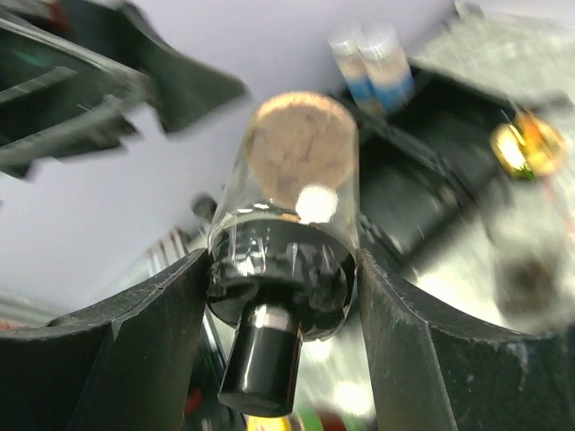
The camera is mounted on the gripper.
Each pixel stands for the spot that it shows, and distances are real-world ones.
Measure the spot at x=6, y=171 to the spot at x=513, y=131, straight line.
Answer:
27.3 cm.
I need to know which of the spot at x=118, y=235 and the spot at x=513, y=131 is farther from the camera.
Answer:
The spot at x=118, y=235.
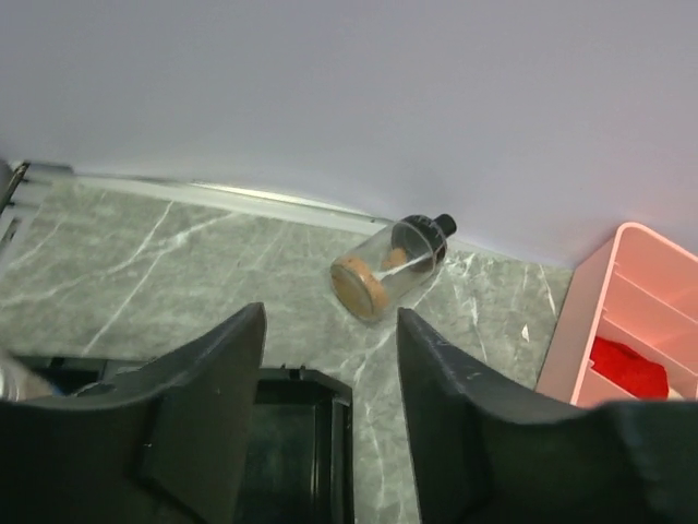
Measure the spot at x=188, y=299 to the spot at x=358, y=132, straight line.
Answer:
21.8 cm.
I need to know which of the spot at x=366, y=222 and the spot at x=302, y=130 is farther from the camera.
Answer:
The spot at x=366, y=222.
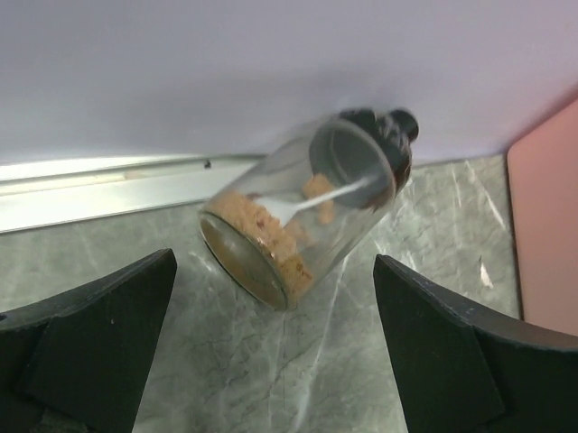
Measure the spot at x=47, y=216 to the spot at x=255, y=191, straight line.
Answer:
10.8 cm.
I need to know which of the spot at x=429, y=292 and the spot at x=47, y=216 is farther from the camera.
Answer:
The spot at x=47, y=216.
